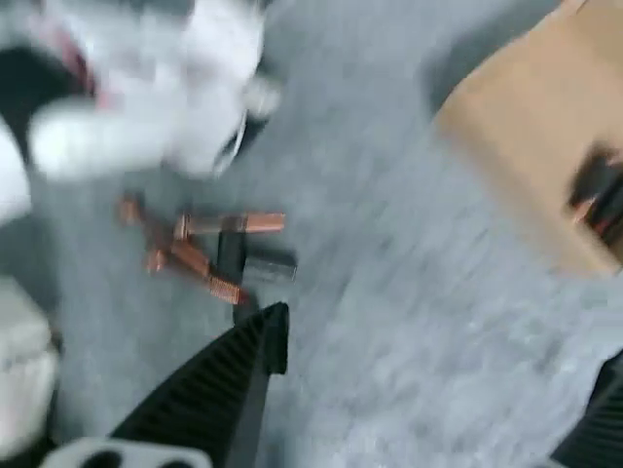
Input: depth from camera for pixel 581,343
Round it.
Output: Approx. 12 inches.
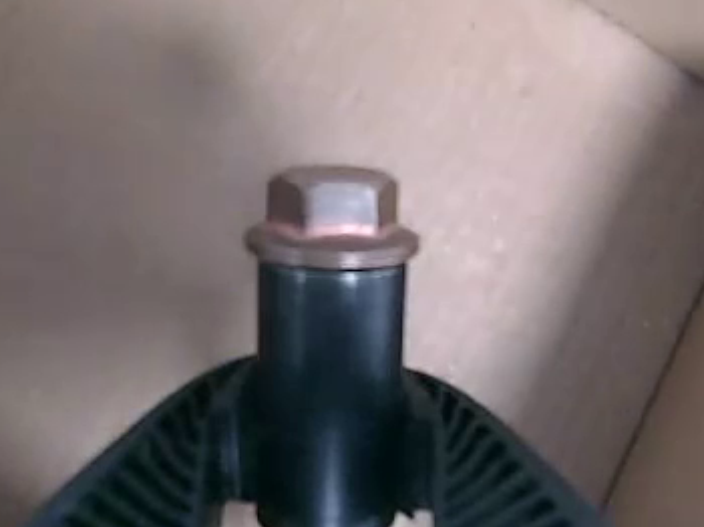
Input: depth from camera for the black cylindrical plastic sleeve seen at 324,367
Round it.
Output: Approx. 4 inches.
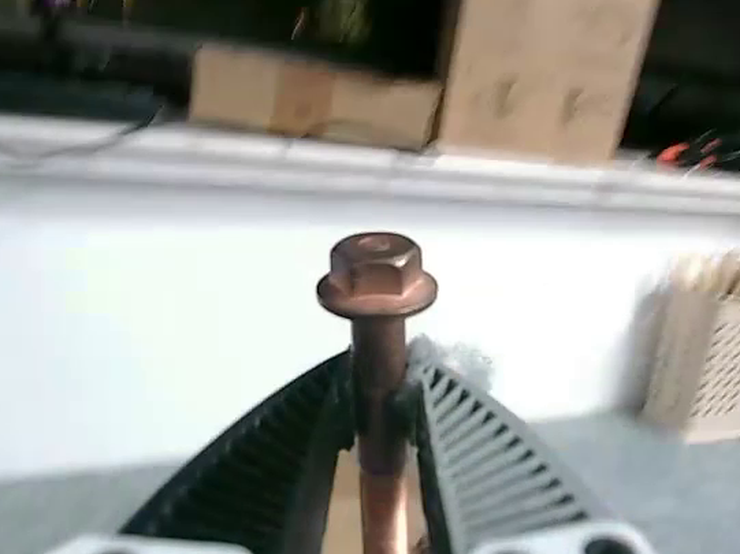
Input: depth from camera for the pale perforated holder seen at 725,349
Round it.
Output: Approx. 23 inches.
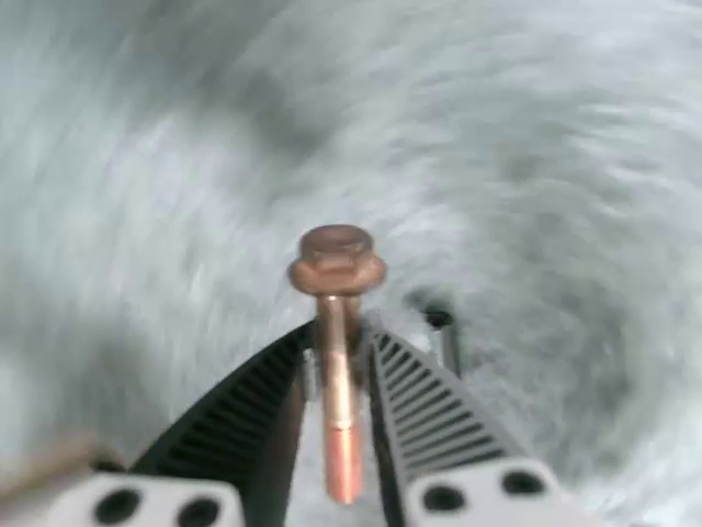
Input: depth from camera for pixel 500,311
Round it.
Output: Approx. 8 inches.
